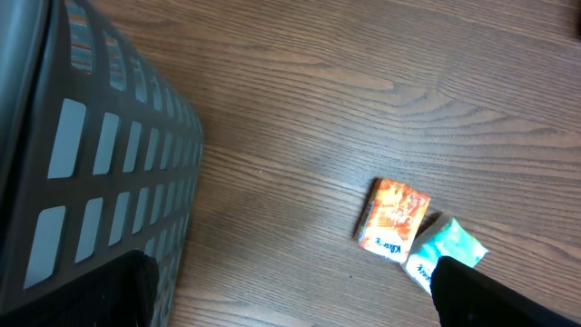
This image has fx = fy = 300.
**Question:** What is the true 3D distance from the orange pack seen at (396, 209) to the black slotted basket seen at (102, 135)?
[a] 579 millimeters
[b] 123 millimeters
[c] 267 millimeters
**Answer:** c

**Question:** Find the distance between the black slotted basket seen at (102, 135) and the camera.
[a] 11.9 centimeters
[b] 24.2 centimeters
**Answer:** a

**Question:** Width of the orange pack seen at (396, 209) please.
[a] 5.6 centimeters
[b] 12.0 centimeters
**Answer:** a

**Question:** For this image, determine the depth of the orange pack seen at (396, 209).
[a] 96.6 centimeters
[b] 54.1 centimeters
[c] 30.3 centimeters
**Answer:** c

